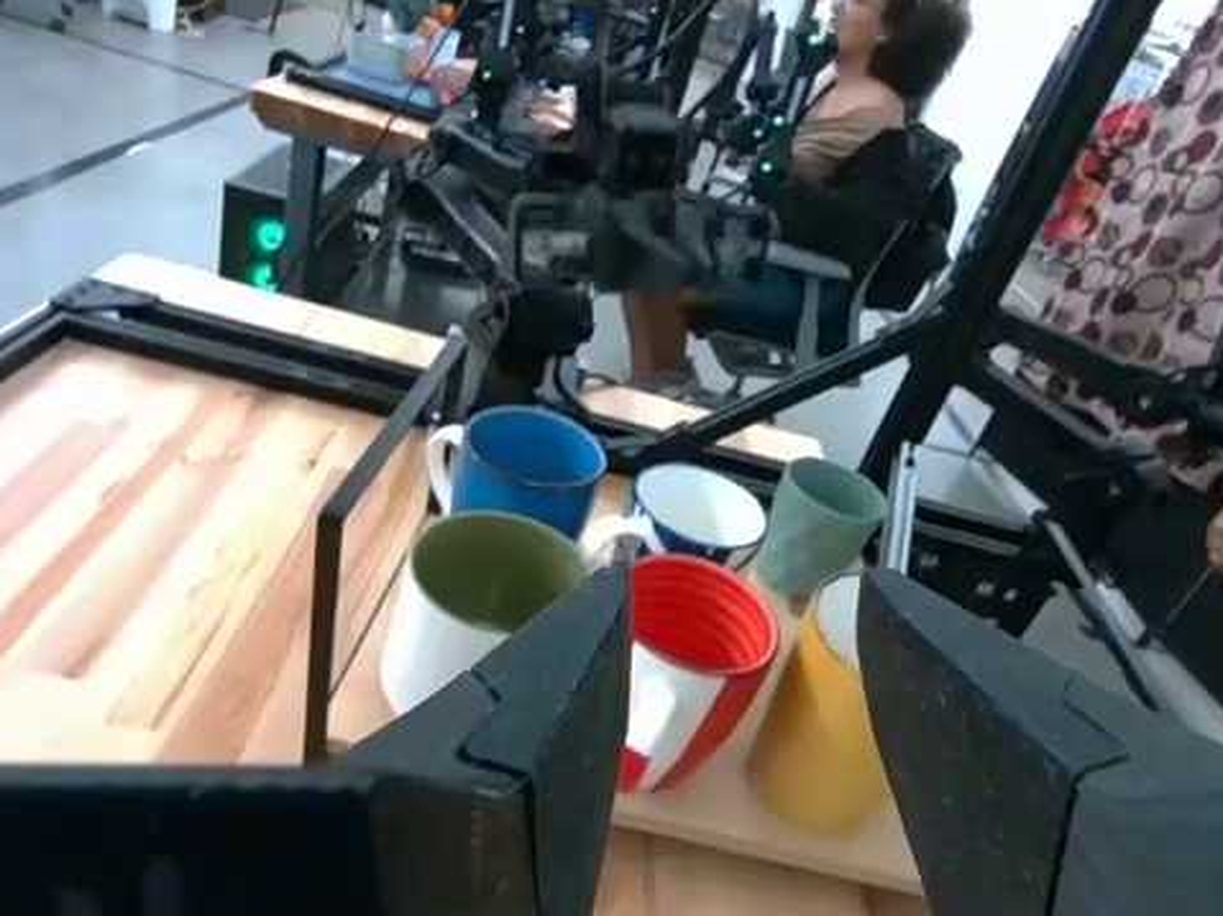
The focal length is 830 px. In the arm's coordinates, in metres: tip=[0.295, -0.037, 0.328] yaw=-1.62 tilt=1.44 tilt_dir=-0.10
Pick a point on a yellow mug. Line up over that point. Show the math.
Yellow mug: pixel (814, 753)
Where the gripper would land: below the picture
Offset right in the picture ≈ 0.136 m
Offset up in the picture ≈ 0.221 m
Picture right, in the arm's axes = (cos(yaw), sin(yaw)) = (cos(-1.62), sin(-1.62)) = (-0.049, -0.999)
Picture up, in the arm's axes = (-sin(yaw), cos(yaw)) = (0.999, -0.049)
Move = offset right × picture right + offset up × picture up = 0.136 × (-0.049, -0.999) + 0.221 × (0.999, -0.049) = (0.214, -0.147) m
New position = tip + move = (0.295, -0.037) + (0.214, -0.147) = (0.509, -0.184) m
Length of the move = √(0.214² + (-0.147)²) = 0.260 m
Lined up to begin with (within 0.02 m)? 0.260 ≥ 0.02, so no
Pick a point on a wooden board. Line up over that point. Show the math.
Wooden board: pixel (712, 814)
Where the gripper would land: below the picture
Offset right in the picture ≈ 0.099 m
Offset up in the picture ≈ 0.217 m
Picture right, in the arm's axes = (cos(yaw), sin(yaw)) = (cos(-1.62), sin(-1.62)) = (-0.049, -0.999)
Picture up, in the arm's axes = (-sin(yaw), cos(yaw)) = (0.999, -0.049)
Move = offset right × picture right + offset up × picture up = 0.099 × (-0.049, -0.999) + 0.217 × (0.999, -0.049) = (0.212, -0.110) m
New position = tip + move = (0.295, -0.037) + (0.212, -0.110) = (0.507, -0.147) m
Length of the move = √(0.212² + (-0.110)²) = 0.239 m
Lined up to begin with (within 0.02 m)? 0.239 ≥ 0.02, so no
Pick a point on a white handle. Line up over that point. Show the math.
White handle: pixel (610, 528)
Where the gripper would land: below the picture
Offset right in the picture ≈ 0.008 m
Offset up in the picture ≈ 0.310 m
Picture right, in the arm's axes = (cos(yaw), sin(yaw)) = (cos(-1.62), sin(-1.62)) = (-0.049, -0.999)
Picture up, in the arm's axes = (-sin(yaw), cos(yaw)) = (0.999, -0.049)
Move = offset right × picture right + offset up × picture up = 0.008 × (-0.049, -0.999) + 0.310 × (0.999, -0.049) = (0.309, -0.023) m
New position = tip + move = (0.295, -0.037) + (0.309, -0.023) = (0.604, -0.060) m
Length of the move = √(0.309² + (-0.023)²) = 0.310 m
Lined up to begin with (within 0.02 m)? 0.310 ≥ 0.02, so no
